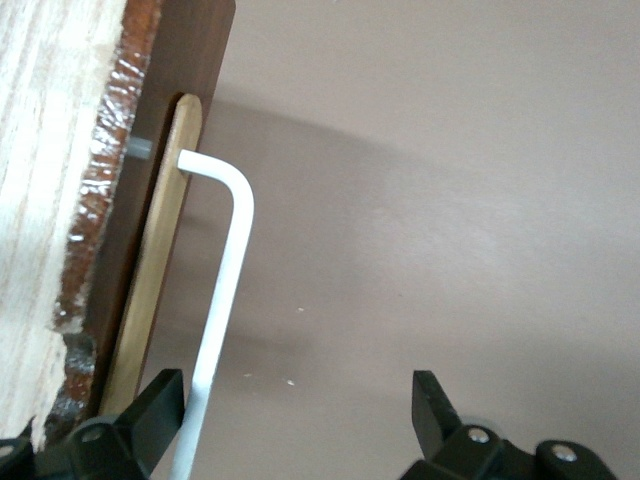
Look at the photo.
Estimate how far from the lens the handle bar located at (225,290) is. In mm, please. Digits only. 136
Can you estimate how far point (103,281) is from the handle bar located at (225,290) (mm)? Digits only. 38
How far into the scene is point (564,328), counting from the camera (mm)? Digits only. 299
